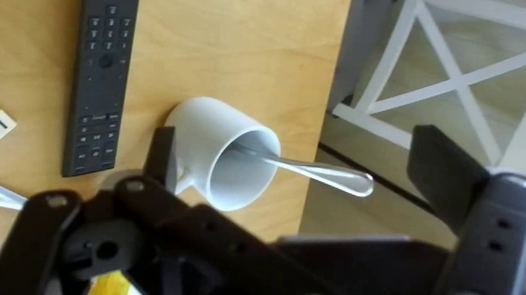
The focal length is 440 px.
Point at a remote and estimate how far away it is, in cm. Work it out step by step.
Position in the image: (103, 76)
Opposite edges: (74, 74), (127, 81)
Span in the image = sqrt((127 - 74)**2 + (81 - 74)**2) = 53 px
True span ~ 4.5 cm
Distance = focal length * true span / span in the image = 440 * 4.5 / 53 = 37.4 cm
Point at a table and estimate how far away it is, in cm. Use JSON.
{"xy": [210, 26], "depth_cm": 43.1}
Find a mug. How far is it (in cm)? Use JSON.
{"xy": [201, 130], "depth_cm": 39.5}
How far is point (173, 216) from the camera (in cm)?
9.6
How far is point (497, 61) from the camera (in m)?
0.97
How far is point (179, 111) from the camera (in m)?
0.43
